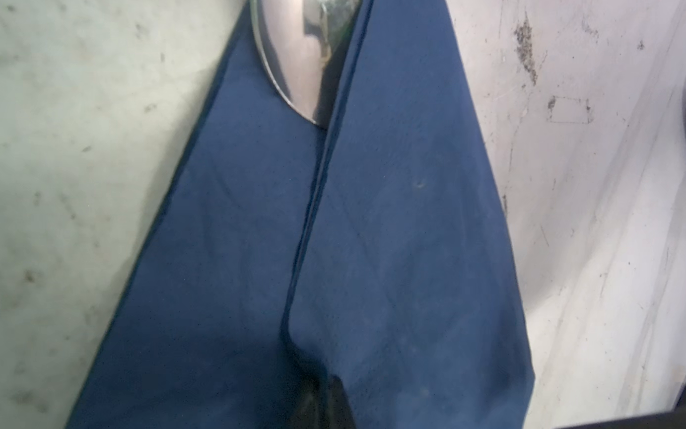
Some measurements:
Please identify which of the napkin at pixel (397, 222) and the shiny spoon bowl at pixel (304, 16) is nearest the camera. shiny spoon bowl
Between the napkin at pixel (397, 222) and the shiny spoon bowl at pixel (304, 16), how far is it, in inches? 2.5
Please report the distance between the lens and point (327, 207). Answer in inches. 3.7
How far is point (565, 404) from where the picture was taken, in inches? 7.9
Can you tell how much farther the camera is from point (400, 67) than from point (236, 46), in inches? 0.9
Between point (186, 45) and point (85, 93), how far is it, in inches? 0.9
